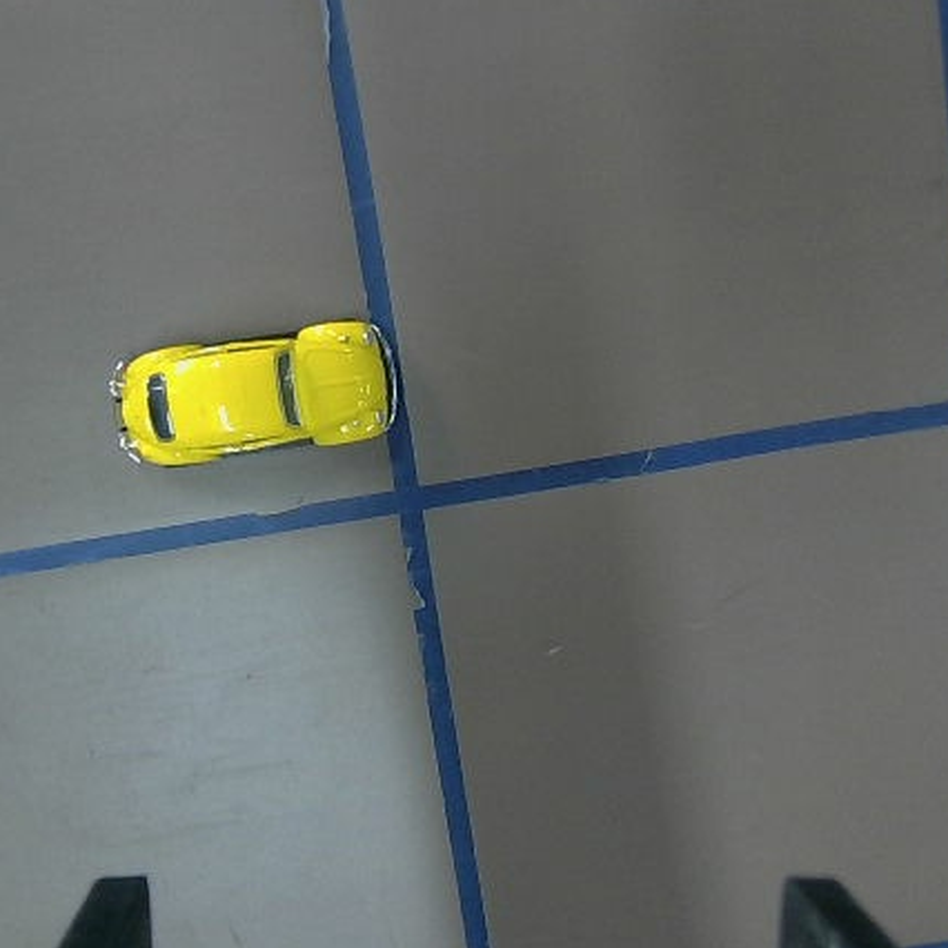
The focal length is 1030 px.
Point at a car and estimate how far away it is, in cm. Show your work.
Location: (254, 395)
Opposite edges: (117, 417), (392, 375)
Apparent size = √((392 − 117)² + (417 − 375)²) = 278 px
Actual size ≈ 11.0 cm
Distance = focal length × actual size / apparent size = 1030 × 11.0 / 278 = 40.8 cm
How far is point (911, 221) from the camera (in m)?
0.42
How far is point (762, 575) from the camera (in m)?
0.44
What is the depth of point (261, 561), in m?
0.44
